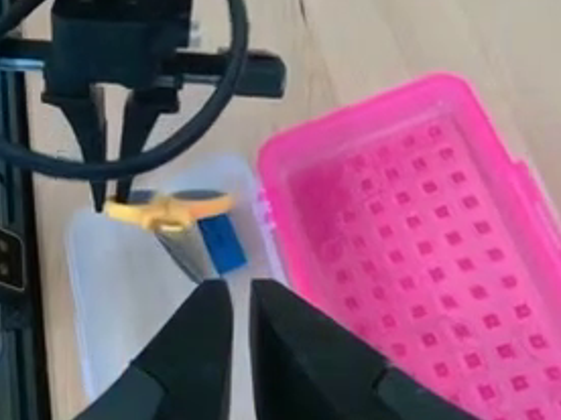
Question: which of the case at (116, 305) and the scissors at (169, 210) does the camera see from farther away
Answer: the case

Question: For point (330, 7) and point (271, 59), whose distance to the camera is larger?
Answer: point (330, 7)

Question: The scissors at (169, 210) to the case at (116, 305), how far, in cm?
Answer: 10.2 centimetres

